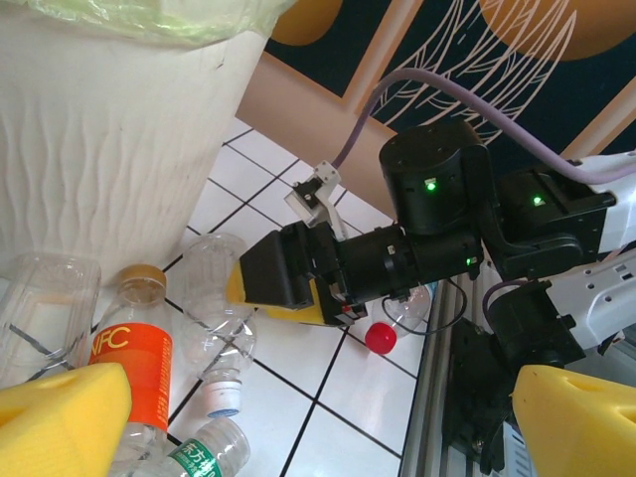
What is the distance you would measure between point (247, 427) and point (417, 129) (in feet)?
0.910

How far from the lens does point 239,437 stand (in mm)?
281

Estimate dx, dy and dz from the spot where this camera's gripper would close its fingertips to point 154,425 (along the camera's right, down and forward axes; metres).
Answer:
(-0.106, 0.086, 0.159)

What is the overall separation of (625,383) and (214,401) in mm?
578

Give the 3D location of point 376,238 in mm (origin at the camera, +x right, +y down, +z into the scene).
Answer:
(48, -2, 313)

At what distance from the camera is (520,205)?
0.260 m

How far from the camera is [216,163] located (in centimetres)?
58.3

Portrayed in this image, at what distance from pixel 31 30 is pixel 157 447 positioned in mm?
248

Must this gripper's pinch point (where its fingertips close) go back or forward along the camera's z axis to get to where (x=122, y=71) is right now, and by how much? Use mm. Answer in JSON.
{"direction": "forward", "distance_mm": 123}

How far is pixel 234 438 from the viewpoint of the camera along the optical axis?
0.913 feet

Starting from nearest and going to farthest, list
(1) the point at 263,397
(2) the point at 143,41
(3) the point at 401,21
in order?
(2) the point at 143,41
(1) the point at 263,397
(3) the point at 401,21

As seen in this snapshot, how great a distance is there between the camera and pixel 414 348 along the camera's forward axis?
0.488m

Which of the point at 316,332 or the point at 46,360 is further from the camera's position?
the point at 316,332

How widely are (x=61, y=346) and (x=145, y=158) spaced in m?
0.172

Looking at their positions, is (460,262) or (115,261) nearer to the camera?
(460,262)

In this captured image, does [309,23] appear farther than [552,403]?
Yes

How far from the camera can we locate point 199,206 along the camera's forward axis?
50.2 cm

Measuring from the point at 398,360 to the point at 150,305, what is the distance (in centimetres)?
28.3

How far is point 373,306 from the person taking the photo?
0.473 metres

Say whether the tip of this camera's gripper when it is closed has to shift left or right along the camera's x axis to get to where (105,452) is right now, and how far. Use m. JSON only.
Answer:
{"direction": "left", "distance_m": 0.047}

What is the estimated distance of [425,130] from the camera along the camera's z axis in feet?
0.903

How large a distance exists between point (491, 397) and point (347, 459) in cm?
19.1

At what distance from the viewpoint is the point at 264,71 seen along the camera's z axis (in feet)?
2.332

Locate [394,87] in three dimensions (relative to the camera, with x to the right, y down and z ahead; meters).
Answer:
(0.130, -0.254, 0.652)

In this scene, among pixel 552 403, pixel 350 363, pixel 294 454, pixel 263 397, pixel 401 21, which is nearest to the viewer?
pixel 552 403

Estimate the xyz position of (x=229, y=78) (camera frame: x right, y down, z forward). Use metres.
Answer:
(-0.060, -0.113, 0.271)

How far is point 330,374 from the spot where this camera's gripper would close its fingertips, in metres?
0.332
